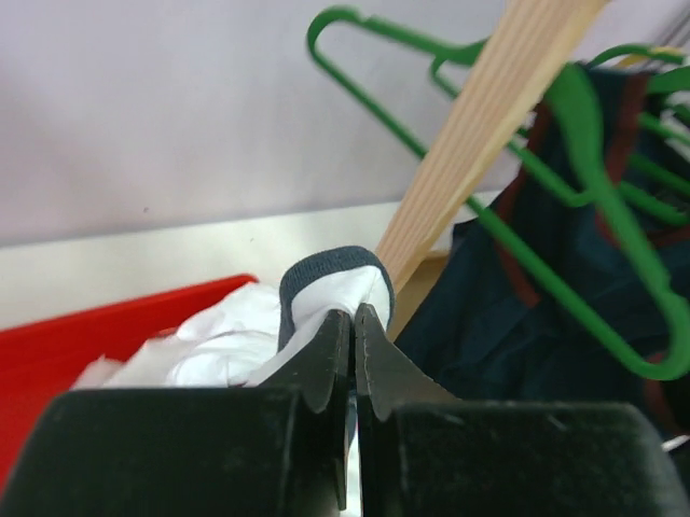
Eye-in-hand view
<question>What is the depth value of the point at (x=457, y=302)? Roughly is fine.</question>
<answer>51 centimetres</answer>
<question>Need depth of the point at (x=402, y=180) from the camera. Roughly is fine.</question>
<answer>81 centimetres</answer>
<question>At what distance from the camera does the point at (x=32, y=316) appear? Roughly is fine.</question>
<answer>56 centimetres</answer>
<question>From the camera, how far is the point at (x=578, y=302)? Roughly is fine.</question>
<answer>32 centimetres</answer>
